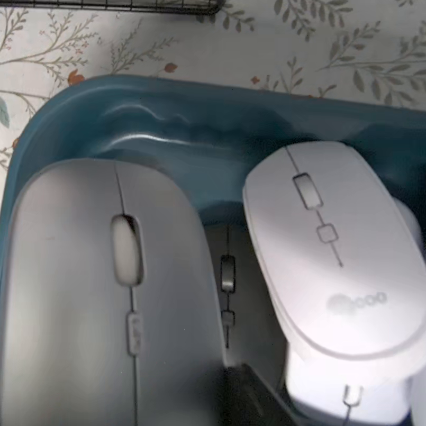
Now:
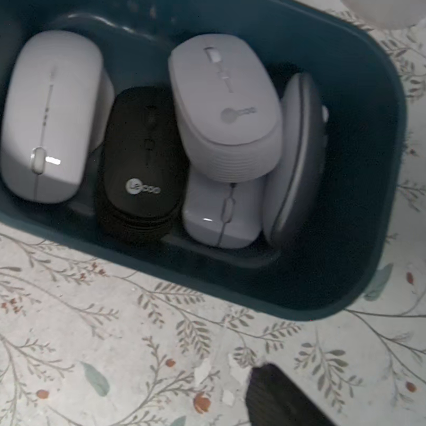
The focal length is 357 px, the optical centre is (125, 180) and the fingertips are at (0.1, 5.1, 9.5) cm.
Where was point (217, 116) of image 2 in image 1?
[323, 306]
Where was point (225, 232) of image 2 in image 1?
[351, 415]
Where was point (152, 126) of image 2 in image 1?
[229, 289]
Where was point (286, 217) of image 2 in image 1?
out of view
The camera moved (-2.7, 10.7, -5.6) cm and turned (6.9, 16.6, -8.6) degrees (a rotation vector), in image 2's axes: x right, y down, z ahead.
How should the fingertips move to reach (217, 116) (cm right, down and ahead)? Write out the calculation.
Same point in image 1: (323, 306)
Lens distortion: small
Corrected for the turn = (323, 306) rotated by (-6.9, -16.6, 8.6) degrees = (188, 361)
Parallax in y = 361 − 116 = 245 px
Pixels from centre = 361 − 180 = 181 px
Depth = (focal length × move down − pixels from centre × move ahead) / parallax = (357 × 10.7 − 181 × (-5.6)) / 245 = (3819.9 − (-1013.6)) / 245 = 4833.5 / 245 = 19.7 cm
Right of the camera ≈ 5.1 cm
Down from the camera ≈ -3.3 cm
Offset = (right, down, depth) − fingertips = (5.1, -3.3, 19.7) − (0.1, 5.1, 9.5) = (5.0, -8.4, 10.2) cm
Would the fingertips close on that exact spot? no
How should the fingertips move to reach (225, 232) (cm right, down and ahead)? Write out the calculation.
Same point in image 1: (351, 415)
Lens distortion: small
Corrected for the turn = (351, 415) rotated by (-6.9, -16.6, 8.6) degrees = (201, 472)
Parallax in y = 472 − 232 = 240 px
Pixels from centre = 472 − 180 = 292 px
Depth = (focal length × move down − pixels from centre × move ahead) / parallax = (357 × 10.7 − 292 × (-5.6)) / 240 = (3819.9 − (-1635.2)) / 240 = 5455.1 / 240 = 22.7 cm
Right of the camera ≈ 6.4 cm
Down from the camera ≈ 3.1 cm
Offset = (right, down, depth) − fingertips = (6.4, 3.1, 22.7) − (0.1, 5.1, 9.5) = (6.3, -2.0, 13.2) cm
Would the fingertips close on that exact spot? no
